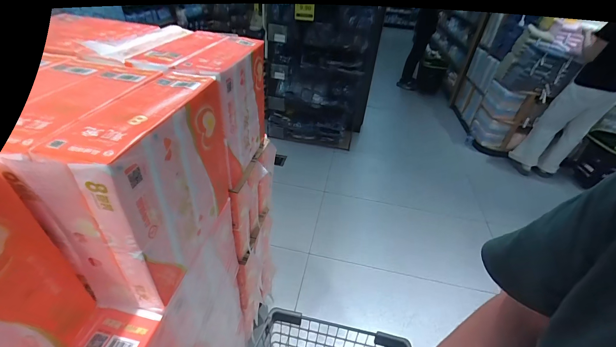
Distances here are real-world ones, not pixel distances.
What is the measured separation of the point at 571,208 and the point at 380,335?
0.567 m

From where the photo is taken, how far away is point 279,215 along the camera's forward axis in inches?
80.04

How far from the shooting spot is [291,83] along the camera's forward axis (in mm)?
2403

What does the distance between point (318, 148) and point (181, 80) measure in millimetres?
2363

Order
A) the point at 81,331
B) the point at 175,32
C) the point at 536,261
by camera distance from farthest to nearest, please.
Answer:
1. the point at 175,32
2. the point at 81,331
3. the point at 536,261

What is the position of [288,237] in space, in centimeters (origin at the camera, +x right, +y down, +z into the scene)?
(-13.0, 42.1, 186.9)

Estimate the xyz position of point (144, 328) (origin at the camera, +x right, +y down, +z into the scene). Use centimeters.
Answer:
(-24.9, 23.5, 42.9)

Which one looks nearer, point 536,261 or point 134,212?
point 536,261

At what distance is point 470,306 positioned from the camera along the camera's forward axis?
60.89 inches

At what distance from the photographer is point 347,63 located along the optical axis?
7.250 feet

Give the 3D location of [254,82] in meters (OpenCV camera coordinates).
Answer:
(-0.135, -0.230, 0.710)

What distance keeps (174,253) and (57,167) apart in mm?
219

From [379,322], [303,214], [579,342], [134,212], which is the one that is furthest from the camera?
[303,214]

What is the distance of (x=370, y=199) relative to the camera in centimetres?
228.8

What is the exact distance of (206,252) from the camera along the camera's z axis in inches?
23.11

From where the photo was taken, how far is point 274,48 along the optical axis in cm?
216.4

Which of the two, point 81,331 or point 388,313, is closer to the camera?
point 81,331

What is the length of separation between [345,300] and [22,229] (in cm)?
147.4

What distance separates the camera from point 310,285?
1597 millimetres

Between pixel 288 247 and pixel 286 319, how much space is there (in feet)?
3.518

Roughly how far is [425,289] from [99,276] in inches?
64.61

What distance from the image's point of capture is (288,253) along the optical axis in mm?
1762

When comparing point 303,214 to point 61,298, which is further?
point 303,214
